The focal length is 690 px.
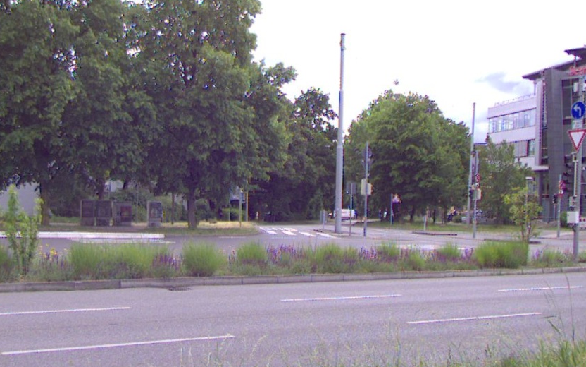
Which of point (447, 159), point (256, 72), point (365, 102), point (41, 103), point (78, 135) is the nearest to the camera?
point (41, 103)

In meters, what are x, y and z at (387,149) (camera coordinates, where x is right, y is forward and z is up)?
(8.29, 64.74, 2.87)

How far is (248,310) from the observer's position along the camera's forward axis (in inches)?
410

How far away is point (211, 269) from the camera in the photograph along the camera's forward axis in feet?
52.5

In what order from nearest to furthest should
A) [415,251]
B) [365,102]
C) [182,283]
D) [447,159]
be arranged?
[182,283]
[415,251]
[447,159]
[365,102]

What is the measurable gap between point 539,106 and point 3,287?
70.4 m

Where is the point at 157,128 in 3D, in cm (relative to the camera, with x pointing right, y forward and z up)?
(-679, 3415, 266)

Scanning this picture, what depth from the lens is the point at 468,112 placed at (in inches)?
2367

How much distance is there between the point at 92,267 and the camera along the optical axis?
14339 millimetres

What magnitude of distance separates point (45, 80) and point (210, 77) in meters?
7.58

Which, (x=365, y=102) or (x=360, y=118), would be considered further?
(x=365, y=102)

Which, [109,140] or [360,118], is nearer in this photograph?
[109,140]

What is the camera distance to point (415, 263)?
19962 millimetres

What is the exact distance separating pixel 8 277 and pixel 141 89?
20.1m

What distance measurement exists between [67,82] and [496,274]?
19.7 m

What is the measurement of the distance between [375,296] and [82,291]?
211 inches

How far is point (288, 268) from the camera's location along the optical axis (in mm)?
16862

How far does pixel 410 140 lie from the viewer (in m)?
63.0

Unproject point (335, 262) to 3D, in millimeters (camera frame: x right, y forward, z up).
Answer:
(1048, 17965, -1949)

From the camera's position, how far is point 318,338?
838 centimetres

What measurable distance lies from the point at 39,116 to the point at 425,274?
1989 centimetres

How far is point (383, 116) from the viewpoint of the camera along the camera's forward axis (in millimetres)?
65284

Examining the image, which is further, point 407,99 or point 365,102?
point 365,102
